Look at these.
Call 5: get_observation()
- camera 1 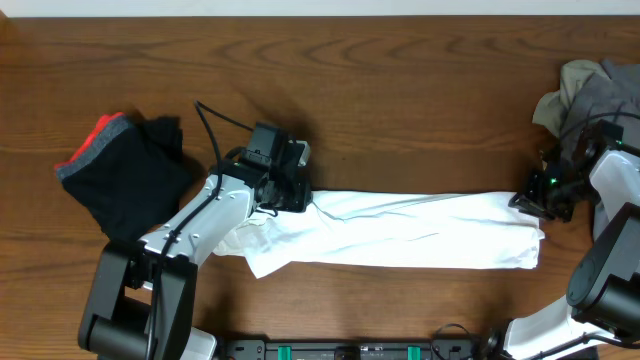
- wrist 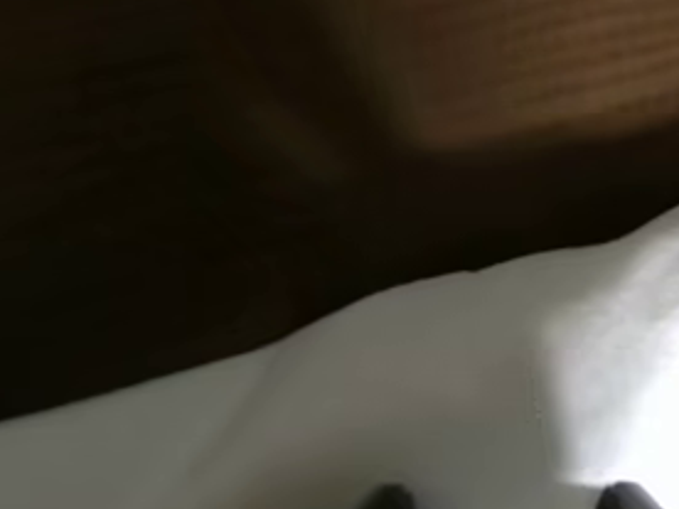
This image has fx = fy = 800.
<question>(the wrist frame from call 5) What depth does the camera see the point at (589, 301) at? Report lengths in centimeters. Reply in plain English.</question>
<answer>Around 12.1 cm.</answer>
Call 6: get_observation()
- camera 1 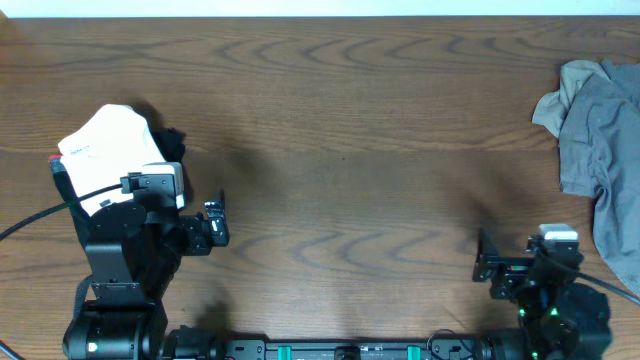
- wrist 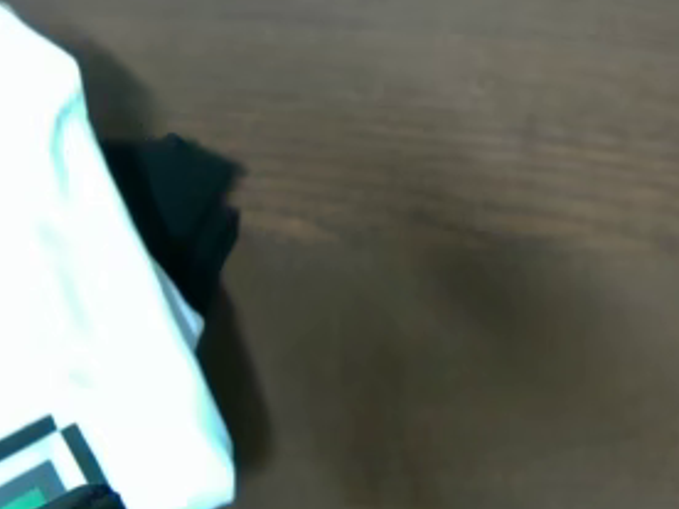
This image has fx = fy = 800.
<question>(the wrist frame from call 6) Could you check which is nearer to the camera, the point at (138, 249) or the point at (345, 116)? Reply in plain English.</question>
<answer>The point at (138, 249) is the nearer one.</answer>
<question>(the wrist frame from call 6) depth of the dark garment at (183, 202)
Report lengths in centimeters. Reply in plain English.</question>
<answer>Roughly 40.1 cm.</answer>
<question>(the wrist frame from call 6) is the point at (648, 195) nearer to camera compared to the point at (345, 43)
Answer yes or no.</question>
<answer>Yes.</answer>
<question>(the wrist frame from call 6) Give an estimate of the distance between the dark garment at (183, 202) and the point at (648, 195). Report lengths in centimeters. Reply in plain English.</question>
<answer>It's about 23.6 cm.</answer>
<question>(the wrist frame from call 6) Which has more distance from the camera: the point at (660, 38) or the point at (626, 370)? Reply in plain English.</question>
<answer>The farther one is the point at (660, 38).</answer>
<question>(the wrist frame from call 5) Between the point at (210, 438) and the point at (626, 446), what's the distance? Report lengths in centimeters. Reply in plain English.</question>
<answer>6.5 cm</answer>
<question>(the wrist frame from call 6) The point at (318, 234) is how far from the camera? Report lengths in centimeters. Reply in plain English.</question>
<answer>It's 41.2 cm away.</answer>
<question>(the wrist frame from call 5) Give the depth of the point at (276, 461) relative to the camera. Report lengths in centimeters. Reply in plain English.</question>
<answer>Around 12.0 cm.</answer>
